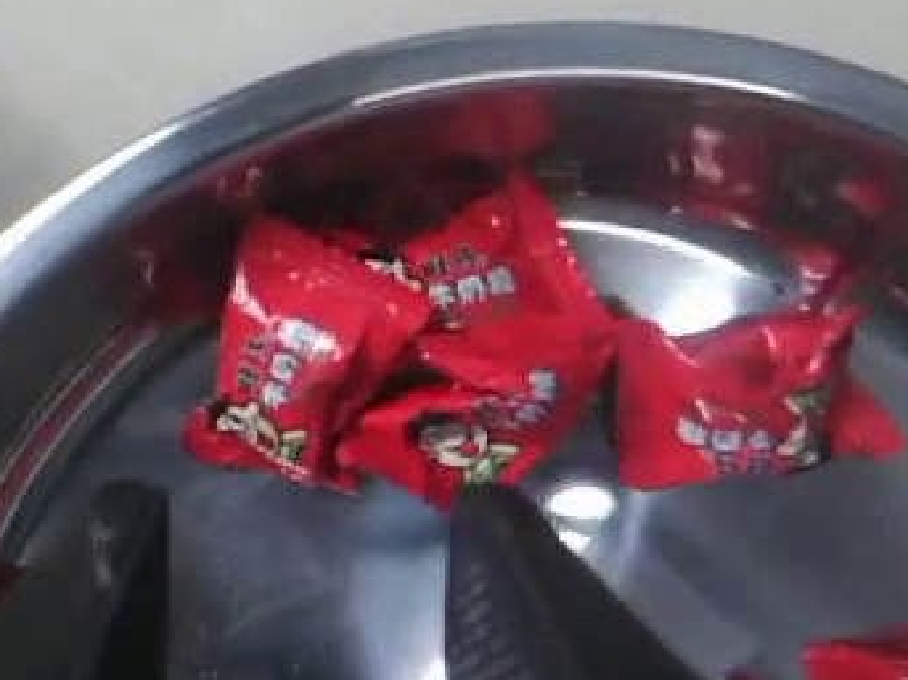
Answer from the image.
> Would the gripper still be short of the red crinkled-wrapper candies located at (469, 347) after advancing 1in in the direction it points? Yes or no?
yes
> Do we move right or left to line up with the red crinkled-wrapper candies located at (469, 347)?
right
